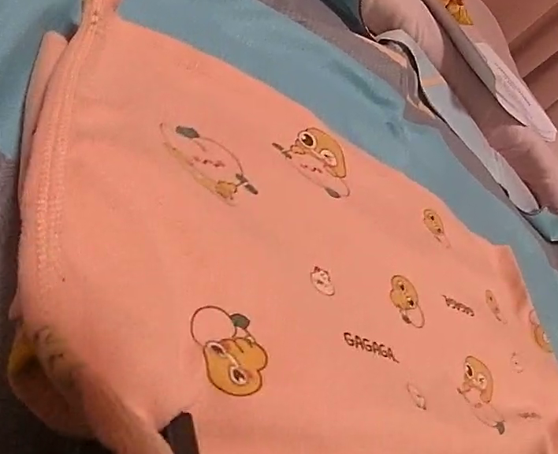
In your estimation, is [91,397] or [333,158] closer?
[91,397]

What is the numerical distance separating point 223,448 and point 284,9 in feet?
1.07

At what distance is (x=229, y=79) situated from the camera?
0.23 meters

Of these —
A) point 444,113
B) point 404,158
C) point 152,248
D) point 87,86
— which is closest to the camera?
point 152,248

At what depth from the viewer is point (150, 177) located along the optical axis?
6.00 inches

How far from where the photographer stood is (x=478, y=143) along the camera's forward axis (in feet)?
1.76

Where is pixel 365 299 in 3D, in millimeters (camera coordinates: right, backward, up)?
(37, -202, -29)

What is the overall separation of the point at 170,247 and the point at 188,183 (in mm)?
33

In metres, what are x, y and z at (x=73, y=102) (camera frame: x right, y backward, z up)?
(-0.065, -0.147, 0.044)

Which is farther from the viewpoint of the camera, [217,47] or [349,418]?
[217,47]

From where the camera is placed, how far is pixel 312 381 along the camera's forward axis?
0.15 metres

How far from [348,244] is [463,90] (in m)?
0.42

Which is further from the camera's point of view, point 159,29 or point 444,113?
point 444,113

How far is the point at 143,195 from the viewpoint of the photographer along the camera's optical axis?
145 millimetres

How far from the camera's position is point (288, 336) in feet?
0.51

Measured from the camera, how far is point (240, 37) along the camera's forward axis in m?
0.28

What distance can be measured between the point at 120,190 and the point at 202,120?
0.07m

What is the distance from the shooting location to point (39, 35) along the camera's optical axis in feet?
0.56

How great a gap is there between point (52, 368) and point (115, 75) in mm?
131

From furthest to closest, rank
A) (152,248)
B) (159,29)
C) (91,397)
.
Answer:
(159,29)
(152,248)
(91,397)

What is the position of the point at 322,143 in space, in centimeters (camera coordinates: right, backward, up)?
(2.5, -25.8, 4.5)

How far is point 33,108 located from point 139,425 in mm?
115

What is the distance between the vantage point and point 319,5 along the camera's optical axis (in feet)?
1.37
